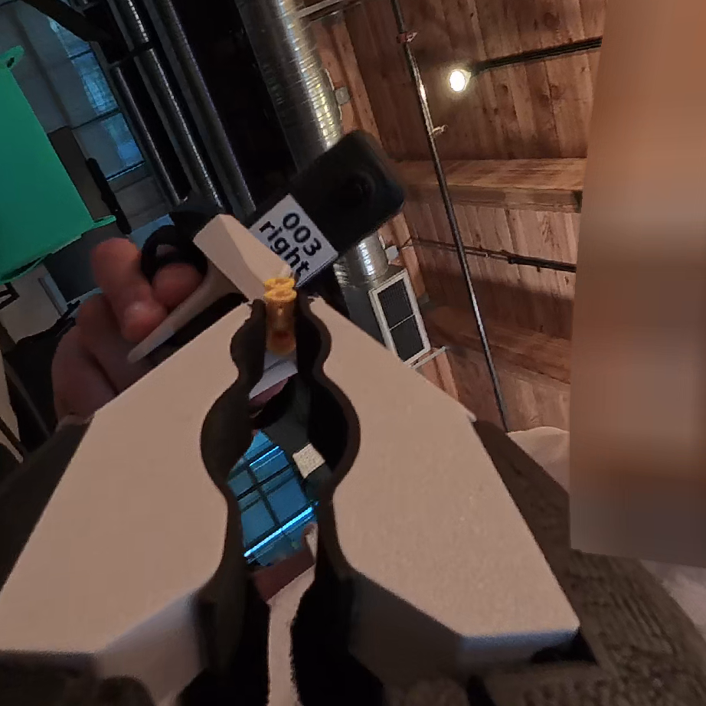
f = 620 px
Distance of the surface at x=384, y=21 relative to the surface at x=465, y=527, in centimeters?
447.3 cm
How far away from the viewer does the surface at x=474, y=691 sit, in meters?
0.063 m
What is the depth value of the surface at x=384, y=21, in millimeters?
4015 mm
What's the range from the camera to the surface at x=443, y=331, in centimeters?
486.1 cm
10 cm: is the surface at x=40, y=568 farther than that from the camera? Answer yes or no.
no
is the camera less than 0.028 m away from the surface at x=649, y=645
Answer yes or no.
no
